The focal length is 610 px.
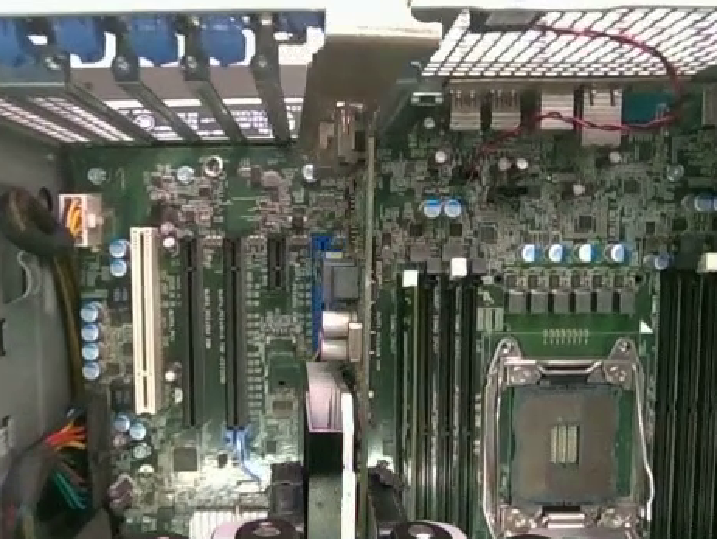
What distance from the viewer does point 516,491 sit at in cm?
29.7

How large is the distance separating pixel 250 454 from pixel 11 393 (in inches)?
4.38

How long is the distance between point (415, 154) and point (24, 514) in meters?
0.22

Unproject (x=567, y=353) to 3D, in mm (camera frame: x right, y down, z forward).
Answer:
(99, 40, 299)

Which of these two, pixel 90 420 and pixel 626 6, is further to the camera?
pixel 90 420

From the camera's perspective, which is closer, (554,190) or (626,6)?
(626,6)

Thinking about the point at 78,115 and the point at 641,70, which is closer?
the point at 78,115

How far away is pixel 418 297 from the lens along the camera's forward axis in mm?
288

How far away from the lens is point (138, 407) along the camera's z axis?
27.0 centimetres

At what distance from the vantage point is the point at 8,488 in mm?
218

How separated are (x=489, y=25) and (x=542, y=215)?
150 millimetres

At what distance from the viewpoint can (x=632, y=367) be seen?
299mm

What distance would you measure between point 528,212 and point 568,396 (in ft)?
0.29

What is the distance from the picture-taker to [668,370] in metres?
0.30

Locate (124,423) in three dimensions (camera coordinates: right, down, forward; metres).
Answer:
(-0.111, 0.073, 0.278)

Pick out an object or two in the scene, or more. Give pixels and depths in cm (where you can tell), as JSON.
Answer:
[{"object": "gpu", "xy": [332, 417]}, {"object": "empty processor socket", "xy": [570, 443], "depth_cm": 30.0}, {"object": "motherboard", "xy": [585, 224], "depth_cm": 29.6}]

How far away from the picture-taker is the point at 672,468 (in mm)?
303

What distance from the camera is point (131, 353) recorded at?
28.3cm
